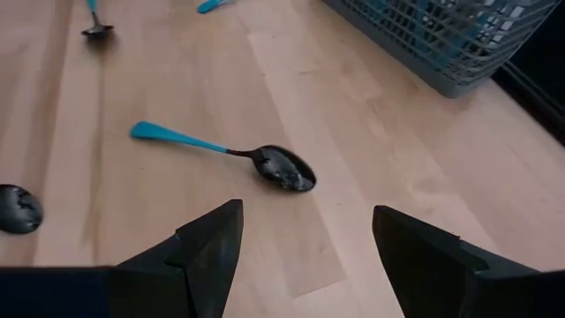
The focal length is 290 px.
To slide the blue handle at (146, 131) away from the spoon at (279, 164), which way should I push it, left or right, from the camera's view?
(A) right (B) left
Answer:
(B)
With x increasing toward the image's left edge, which of the spoon at (279, 164) or the blue handle at (146, 131) has the smaller x?
(A) the spoon (B) the blue handle
Answer:
(A)
